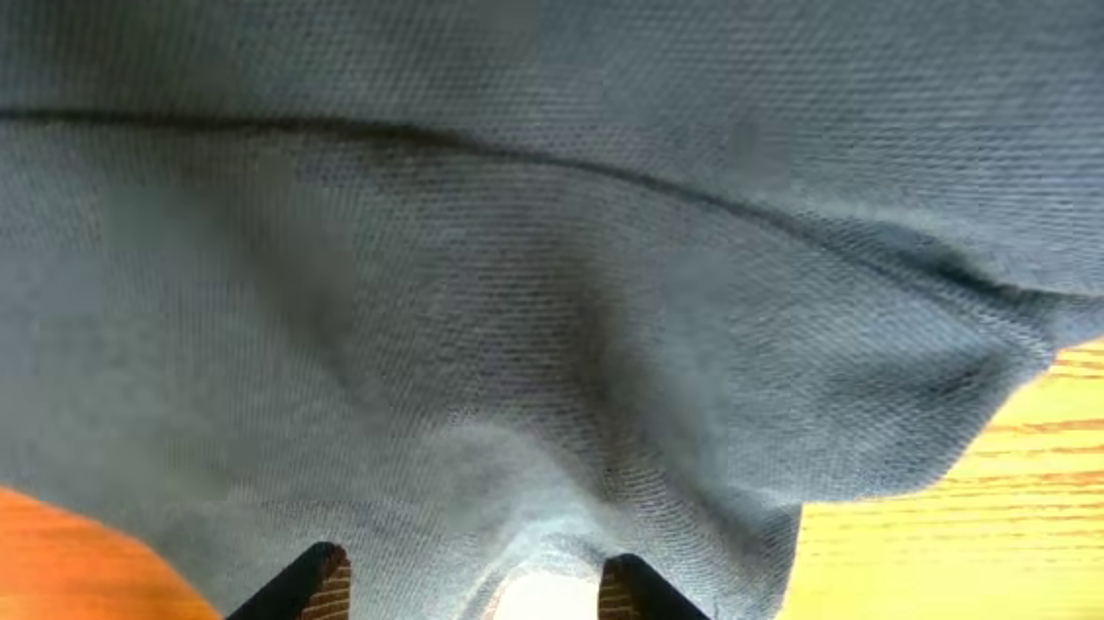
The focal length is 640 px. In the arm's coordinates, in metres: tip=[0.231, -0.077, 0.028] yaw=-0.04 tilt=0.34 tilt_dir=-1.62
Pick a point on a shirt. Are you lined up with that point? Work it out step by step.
Shirt: pixel (437, 294)
Spot straight below the gripper: (476, 382)
Gap right in the image: about -0.007 m
Gap up in the image: about 0.020 m
Image right, in the arm's axes = (cos(yaw), sin(yaw)) = (cos(-0.04), sin(-0.04)) = (0.999, -0.040)
Image up, in the arm's axes = (-sin(yaw), cos(yaw)) = (0.040, 0.999)
Move = gap right * image right + gap up * image up = -0.007 * (0.999, -0.040) + 0.020 * (0.040, 0.999) = (-0.006, 0.020) m
Goal = tip + move = (0.231, -0.077) + (-0.006, 0.020) = (0.225, -0.057) m
Distance to move = sqrt((-0.006)^2 + 0.020^2) = 0.021 m
Lined up (within 0.02 m)? 0.021 >= 0.02, so no
